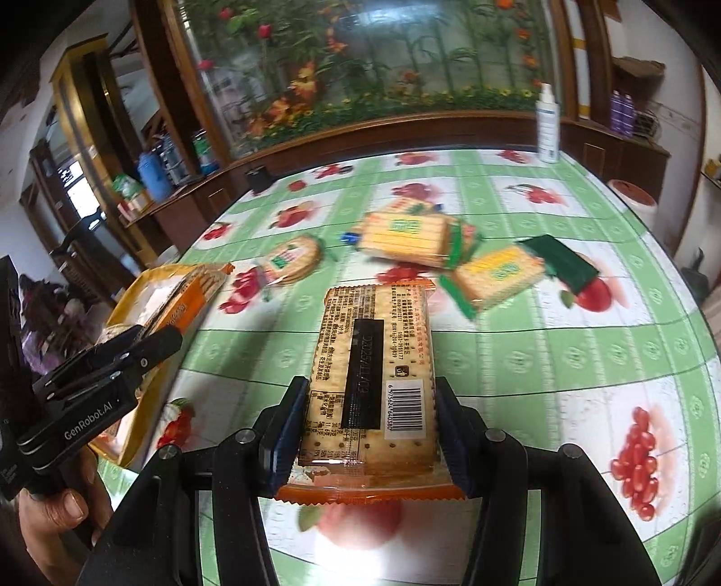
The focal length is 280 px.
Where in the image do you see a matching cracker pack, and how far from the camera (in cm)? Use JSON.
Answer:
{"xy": [374, 361], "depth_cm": 11.6}

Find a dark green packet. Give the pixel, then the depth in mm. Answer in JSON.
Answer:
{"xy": [563, 266], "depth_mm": 226}

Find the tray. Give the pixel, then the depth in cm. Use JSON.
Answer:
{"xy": [155, 277], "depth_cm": 36.4}

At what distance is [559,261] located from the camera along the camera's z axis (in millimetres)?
232

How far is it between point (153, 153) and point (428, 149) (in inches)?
66.42

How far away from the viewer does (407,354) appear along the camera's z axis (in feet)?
0.387

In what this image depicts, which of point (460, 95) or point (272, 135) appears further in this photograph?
point (272, 135)

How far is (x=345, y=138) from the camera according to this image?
1.089 metres

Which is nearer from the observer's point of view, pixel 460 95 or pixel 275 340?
pixel 275 340

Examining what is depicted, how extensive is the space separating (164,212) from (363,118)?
1266 mm

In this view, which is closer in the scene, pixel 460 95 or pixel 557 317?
pixel 557 317

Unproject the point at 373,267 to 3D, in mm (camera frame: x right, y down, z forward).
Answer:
(6, -45, 299)

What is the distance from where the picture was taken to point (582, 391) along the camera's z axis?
0.155 metres

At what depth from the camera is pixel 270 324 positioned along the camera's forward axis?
279 mm

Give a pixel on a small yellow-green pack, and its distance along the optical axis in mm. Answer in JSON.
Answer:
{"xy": [495, 275], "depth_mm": 228}

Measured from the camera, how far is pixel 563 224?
28.4 cm

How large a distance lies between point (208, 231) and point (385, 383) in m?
0.561

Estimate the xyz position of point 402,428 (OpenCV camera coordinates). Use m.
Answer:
(0.013, 0.043, 0.093)

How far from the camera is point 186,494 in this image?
5.2 cm

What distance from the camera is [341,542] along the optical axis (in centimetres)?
13.0

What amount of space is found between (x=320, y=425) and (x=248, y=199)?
0.651 metres
